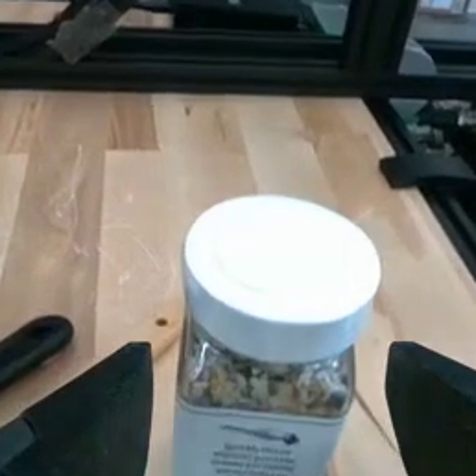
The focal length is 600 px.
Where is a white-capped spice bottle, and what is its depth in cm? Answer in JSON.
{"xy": [279, 259], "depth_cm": 13.6}
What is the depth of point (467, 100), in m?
0.457
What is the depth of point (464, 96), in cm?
45.3
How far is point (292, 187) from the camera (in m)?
0.353
